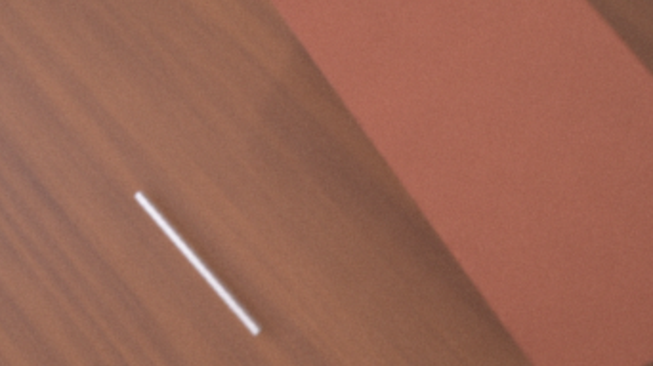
**Estimate the true distance between the block seen at (526, 130) and the spot at (88, 96). I need it in cm. Round it. Leave out the unit.**
17

**What's the camera depth reading for the block seen at (526, 130) (cm)? Round it. Leave out the unit.**
15

**Between the spot at (573, 212) and the spot at (88, 96), which is at greater depth?**
spot at (88, 96)

**Which is farther out, the spot at (548, 210) or the spot at (16, 229)?**
spot at (16, 229)

